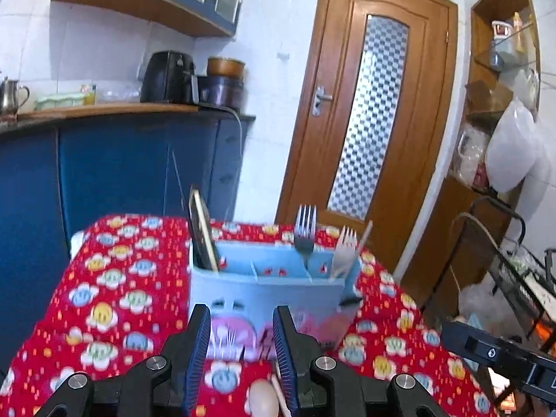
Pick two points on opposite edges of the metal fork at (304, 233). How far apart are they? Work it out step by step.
Actual size ≈ 6.0 cm
Endpoints: (302, 257), (307, 204)
Apparent size = sqrt((307 - 302)^2 + (257 - 204)^2) = 53 px
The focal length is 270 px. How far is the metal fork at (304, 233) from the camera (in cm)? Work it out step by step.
Depth = focal length * actual size / apparent size = 270 * 6.0 / 53 = 30.6 cm
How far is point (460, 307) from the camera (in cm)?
50.2
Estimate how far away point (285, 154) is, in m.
1.550
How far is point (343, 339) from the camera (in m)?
0.341
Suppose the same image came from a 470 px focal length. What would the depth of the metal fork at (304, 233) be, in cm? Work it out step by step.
Depth = focal length * actual size / apparent size = 470 * 6.0 / 53 = 53.2 cm
